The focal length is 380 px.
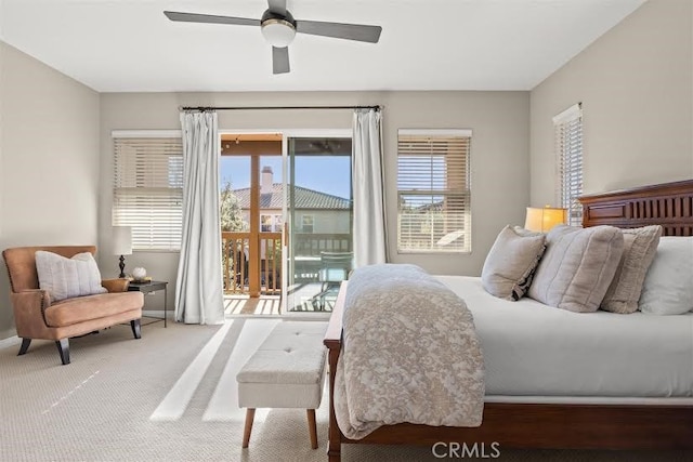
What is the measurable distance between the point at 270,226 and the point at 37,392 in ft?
14.4

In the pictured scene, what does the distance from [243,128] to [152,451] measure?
362cm

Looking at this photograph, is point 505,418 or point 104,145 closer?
point 505,418

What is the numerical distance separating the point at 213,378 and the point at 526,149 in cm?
412

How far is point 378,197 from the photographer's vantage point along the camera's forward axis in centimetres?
447

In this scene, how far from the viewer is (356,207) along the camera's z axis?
450cm

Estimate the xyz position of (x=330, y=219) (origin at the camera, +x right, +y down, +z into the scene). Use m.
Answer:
(-0.19, -0.15, 4.64)

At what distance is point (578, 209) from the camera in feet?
12.0

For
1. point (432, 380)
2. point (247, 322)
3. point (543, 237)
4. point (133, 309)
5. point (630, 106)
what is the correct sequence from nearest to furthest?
1. point (432, 380)
2. point (543, 237)
3. point (630, 106)
4. point (133, 309)
5. point (247, 322)

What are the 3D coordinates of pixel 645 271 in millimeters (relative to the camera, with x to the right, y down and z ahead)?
(1472, 197, 1875)

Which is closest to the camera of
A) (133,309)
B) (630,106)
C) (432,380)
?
(432,380)

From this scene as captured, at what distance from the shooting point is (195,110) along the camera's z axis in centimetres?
459

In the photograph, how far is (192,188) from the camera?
4.53 meters

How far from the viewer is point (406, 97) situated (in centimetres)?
456

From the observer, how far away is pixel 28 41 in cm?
344

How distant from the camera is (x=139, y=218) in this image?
15.6ft

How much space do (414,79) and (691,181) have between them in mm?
2737

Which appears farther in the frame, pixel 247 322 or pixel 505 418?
pixel 247 322

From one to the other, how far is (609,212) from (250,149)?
16.3ft

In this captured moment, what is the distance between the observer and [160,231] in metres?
4.74

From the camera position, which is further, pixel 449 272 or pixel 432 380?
pixel 449 272

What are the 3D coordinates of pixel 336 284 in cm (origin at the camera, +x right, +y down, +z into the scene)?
(-13, 65, 470)

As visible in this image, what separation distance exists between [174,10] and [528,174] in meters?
3.97
